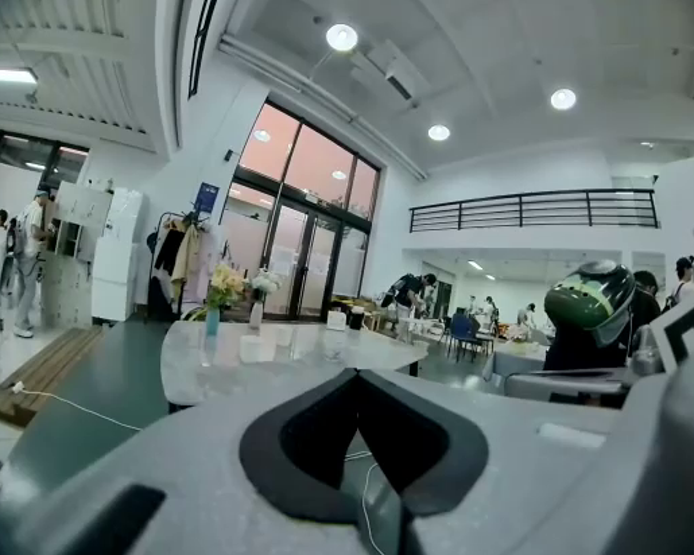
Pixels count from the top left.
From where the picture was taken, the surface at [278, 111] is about 3.6 m away.
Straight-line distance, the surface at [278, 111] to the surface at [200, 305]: 4.2 m.
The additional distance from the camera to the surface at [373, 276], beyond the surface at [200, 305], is 2.5 m.
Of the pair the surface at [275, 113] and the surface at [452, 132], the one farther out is the surface at [452, 132].
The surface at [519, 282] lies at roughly 5.6 m from the camera.
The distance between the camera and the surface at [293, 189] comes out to 4.0 m.
